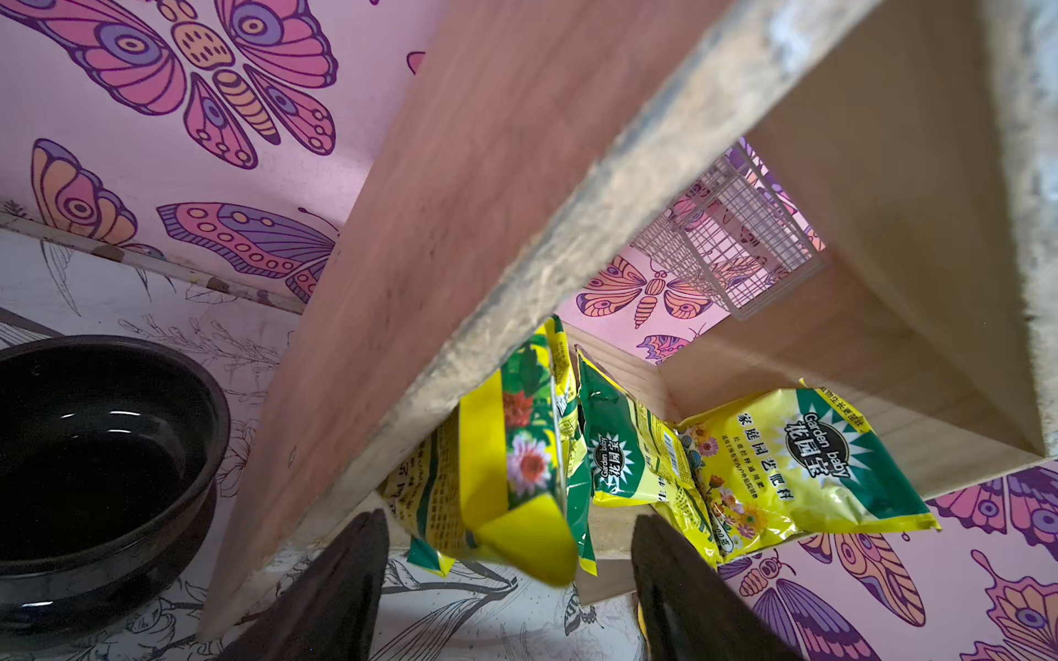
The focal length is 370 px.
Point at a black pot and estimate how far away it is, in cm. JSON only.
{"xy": [112, 407], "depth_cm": 18.5}
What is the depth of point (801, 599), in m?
0.604
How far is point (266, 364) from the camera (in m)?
0.382
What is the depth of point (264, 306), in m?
0.418
